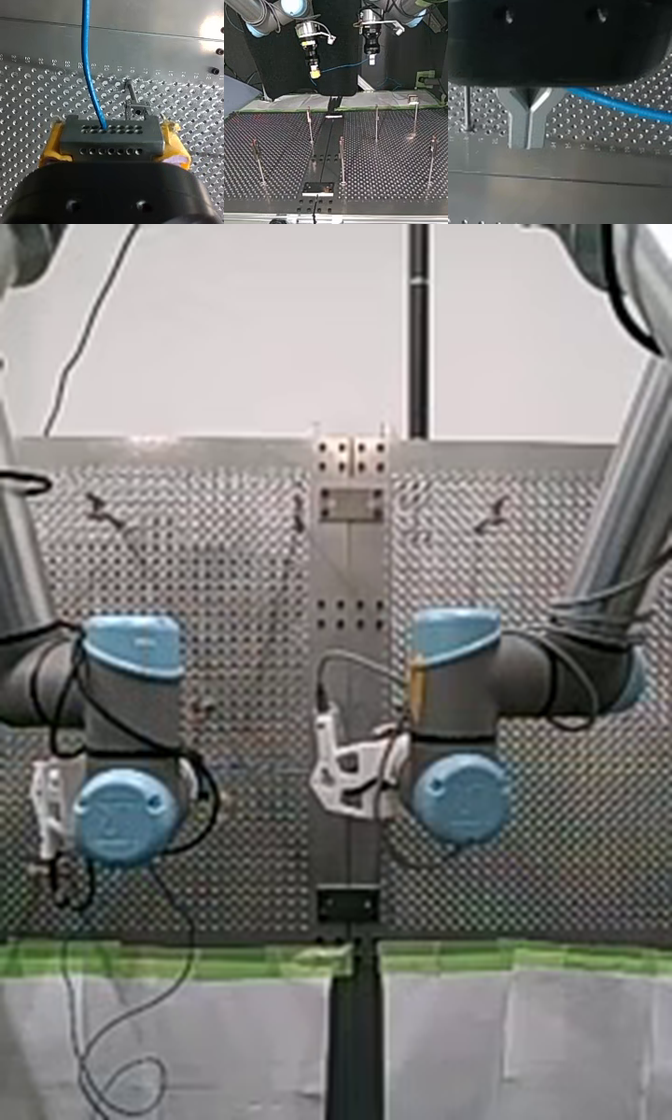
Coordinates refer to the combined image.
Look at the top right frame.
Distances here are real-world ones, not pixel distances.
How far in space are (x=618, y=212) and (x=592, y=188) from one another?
0.042m

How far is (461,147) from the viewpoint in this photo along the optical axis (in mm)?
554

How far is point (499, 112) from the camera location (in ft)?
1.987

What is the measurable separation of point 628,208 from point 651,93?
0.214m

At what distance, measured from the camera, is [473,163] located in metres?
0.539

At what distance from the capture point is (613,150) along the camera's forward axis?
0.590m

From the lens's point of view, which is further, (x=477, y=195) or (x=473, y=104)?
(x=473, y=104)

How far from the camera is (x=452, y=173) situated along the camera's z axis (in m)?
0.524

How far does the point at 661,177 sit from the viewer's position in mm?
571

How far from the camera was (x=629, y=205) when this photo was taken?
535mm

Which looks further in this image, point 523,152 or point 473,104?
point 473,104

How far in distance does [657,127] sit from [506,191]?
243 millimetres

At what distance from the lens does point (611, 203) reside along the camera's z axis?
20.95 inches

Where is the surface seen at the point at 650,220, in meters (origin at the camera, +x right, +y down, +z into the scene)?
(0.106, 0.129, 0.526)

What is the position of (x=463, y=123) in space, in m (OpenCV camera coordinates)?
(-0.135, 0.017, 0.583)

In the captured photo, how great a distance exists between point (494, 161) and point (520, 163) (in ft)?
0.114

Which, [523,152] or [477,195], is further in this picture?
[523,152]
